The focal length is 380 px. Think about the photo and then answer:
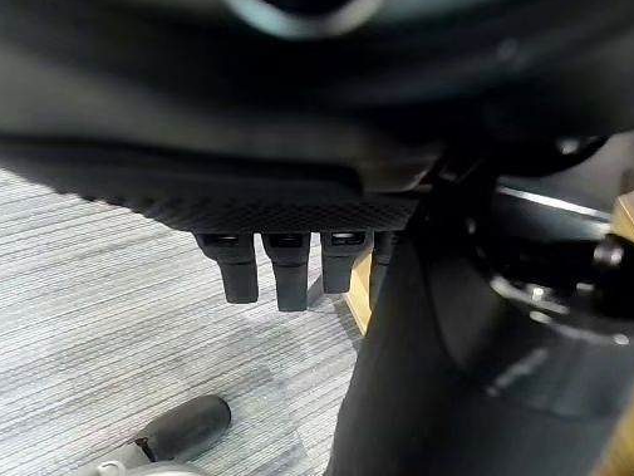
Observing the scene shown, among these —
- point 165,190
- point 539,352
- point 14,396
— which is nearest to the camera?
point 539,352

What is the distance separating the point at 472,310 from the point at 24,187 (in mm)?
716

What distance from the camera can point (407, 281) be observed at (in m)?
0.06

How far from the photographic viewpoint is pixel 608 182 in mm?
54

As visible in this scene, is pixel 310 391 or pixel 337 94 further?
pixel 310 391

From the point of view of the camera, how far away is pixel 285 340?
0.60 m

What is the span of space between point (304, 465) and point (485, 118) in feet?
2.05

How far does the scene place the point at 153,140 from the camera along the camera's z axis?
0.06 m

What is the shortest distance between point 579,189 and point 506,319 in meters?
0.02

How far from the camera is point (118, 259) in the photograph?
0.59 m

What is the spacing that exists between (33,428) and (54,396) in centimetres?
4.6

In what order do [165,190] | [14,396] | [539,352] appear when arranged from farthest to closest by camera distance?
[14,396] → [165,190] → [539,352]

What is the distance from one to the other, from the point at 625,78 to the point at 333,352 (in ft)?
1.99

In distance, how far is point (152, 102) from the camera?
5.4cm

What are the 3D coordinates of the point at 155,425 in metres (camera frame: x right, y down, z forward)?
(-0.220, 0.255, 0.512)

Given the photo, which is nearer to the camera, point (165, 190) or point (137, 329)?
point (165, 190)

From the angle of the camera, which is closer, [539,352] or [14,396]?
[539,352]

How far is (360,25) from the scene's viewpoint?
0.05 m

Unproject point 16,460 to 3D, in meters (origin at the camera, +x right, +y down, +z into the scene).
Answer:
(-0.394, 0.293, 0.497)

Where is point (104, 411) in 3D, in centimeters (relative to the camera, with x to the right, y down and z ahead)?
(-29.6, 24.3, 53.1)

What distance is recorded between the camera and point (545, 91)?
0.05 metres

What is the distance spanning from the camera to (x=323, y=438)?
578 mm

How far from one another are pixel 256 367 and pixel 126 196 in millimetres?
559
